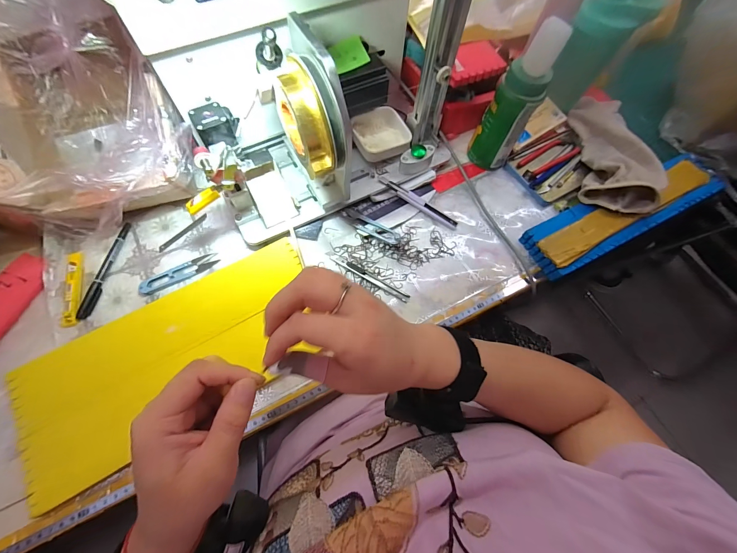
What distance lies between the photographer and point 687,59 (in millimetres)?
516

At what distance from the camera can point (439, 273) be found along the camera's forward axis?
0.437 metres

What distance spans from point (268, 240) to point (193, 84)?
0.689 ft

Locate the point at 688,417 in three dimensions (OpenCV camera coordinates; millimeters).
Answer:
(957, 422, 935)

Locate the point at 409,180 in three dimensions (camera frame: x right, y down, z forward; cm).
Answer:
(6.3, -14.6, 47.9)

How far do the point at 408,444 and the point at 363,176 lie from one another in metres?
0.363

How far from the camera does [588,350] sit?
111.6cm

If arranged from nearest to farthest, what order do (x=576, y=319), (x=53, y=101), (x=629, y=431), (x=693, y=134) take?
(x=629, y=431), (x=53, y=101), (x=693, y=134), (x=576, y=319)

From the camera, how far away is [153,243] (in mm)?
439

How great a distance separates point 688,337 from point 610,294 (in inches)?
8.63

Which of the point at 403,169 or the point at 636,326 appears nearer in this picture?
the point at 403,169

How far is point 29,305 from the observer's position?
398mm

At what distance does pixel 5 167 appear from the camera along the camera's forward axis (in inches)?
13.96

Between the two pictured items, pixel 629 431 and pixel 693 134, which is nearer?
pixel 629 431

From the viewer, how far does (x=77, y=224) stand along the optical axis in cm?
41.0

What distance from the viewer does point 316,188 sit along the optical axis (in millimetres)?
437

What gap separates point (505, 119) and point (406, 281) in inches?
10.51

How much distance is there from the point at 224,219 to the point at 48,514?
1.213ft

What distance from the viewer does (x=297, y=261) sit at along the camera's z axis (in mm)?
425

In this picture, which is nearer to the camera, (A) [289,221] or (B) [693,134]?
(A) [289,221]

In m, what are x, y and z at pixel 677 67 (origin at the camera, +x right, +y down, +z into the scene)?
(0.522, -0.352, 0.528)

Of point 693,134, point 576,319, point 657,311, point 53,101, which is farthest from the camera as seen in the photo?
point 576,319

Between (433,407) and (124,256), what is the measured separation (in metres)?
0.444
